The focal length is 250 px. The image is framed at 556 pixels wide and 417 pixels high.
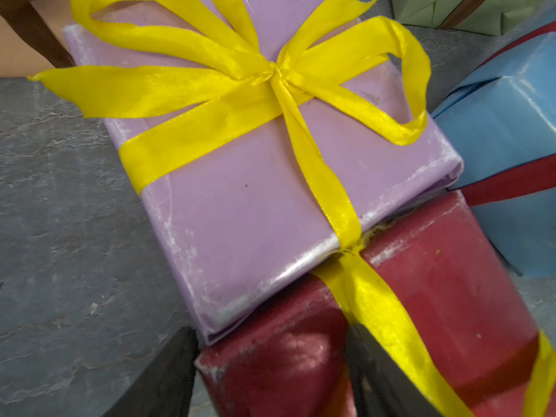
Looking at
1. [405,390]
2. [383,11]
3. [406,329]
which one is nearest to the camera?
[405,390]

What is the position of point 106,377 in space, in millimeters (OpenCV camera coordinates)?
(-98, 90, 138)

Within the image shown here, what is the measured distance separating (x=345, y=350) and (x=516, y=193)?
160 millimetres

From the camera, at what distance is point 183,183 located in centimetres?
9.2

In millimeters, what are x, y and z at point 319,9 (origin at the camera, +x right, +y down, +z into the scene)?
(19, -86, 112)

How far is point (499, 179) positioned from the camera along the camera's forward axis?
171 mm

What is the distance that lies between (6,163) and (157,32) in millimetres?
139

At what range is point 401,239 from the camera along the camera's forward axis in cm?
10.0

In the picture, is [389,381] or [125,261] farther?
[125,261]

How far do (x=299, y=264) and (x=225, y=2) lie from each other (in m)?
0.109

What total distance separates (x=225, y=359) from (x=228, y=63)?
0.339ft

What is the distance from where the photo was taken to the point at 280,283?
0.091m

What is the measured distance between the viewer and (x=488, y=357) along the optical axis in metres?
0.098

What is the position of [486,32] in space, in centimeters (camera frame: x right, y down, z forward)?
(21.0, -16.8, 25.6)

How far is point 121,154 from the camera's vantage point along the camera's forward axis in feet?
0.296

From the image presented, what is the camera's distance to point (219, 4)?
0.343 ft

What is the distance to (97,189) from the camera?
15.5 cm

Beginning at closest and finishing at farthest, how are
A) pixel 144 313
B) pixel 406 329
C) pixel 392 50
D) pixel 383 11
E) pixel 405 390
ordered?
pixel 405 390
pixel 406 329
pixel 392 50
pixel 144 313
pixel 383 11

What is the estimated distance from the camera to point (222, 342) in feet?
0.283

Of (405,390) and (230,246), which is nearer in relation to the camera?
(405,390)

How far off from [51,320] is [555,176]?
30.0 centimetres

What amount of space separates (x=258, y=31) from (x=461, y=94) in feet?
0.523
